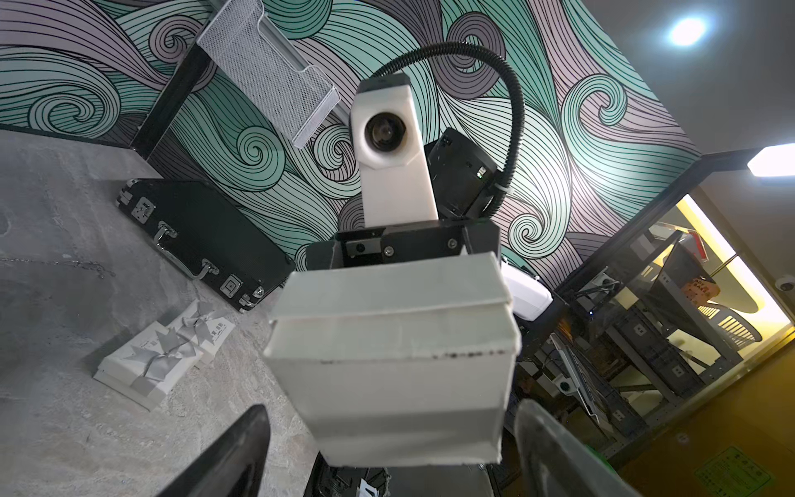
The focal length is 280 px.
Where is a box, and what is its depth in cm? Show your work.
Location: (125, 370)
Endpoints: (125, 344), (172, 387)
Apparent span = √((172 - 125)² + (387 - 344)²) = 64 px
Real span ≈ 7.1 cm
Depth = focal length · real span / apparent span = 280 · 7.1 / 64 = 31.1 cm
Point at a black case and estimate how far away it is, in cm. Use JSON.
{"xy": [200, 232], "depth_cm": 51.5}
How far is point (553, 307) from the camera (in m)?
0.441
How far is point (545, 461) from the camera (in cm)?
7.8
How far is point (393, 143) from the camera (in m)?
0.158
